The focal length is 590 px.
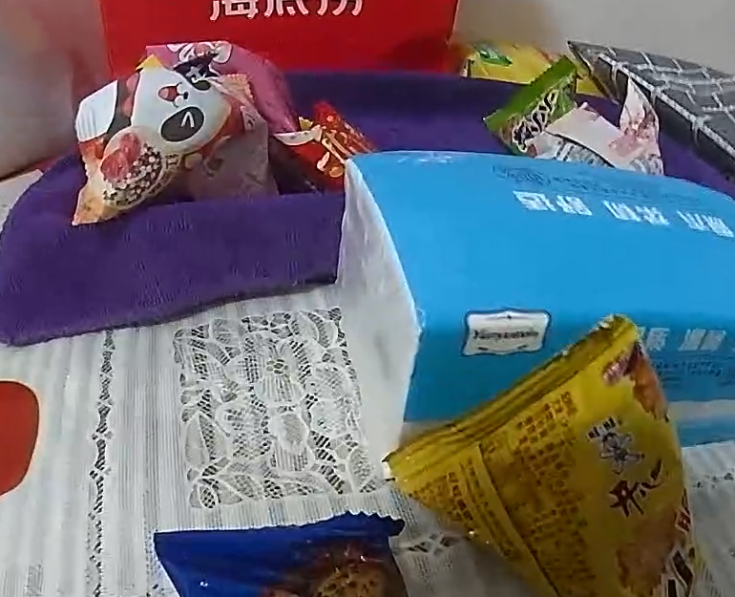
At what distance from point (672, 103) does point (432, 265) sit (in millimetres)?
329

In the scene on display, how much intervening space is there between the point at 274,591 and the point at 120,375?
105 millimetres

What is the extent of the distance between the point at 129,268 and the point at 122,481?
0.076 metres

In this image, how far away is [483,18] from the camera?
494mm

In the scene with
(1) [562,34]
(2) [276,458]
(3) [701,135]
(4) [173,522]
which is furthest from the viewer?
(1) [562,34]

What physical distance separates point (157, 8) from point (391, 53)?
5.97 inches

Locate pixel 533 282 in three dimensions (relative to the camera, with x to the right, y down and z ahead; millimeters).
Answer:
(36, -5, 126)

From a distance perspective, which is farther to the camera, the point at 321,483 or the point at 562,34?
the point at 562,34

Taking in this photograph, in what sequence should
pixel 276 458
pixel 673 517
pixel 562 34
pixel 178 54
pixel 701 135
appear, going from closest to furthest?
pixel 673 517 < pixel 276 458 < pixel 178 54 < pixel 701 135 < pixel 562 34

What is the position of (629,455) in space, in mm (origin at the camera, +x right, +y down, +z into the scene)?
(49, 26, 98)

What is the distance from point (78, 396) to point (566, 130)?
26.1 centimetres

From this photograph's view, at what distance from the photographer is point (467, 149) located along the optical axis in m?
0.348

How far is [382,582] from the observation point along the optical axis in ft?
0.328

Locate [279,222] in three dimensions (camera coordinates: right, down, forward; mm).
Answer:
(-29, -26, 196)

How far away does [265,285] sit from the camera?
20.5cm

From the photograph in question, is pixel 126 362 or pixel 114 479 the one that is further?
pixel 126 362

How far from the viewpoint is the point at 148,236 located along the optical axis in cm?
18.5

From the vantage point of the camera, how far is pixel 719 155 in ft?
1.071

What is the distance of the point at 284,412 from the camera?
16.5cm

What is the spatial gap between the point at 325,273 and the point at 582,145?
0.532 ft

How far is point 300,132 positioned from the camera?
0.245m

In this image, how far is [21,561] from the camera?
4.59 inches
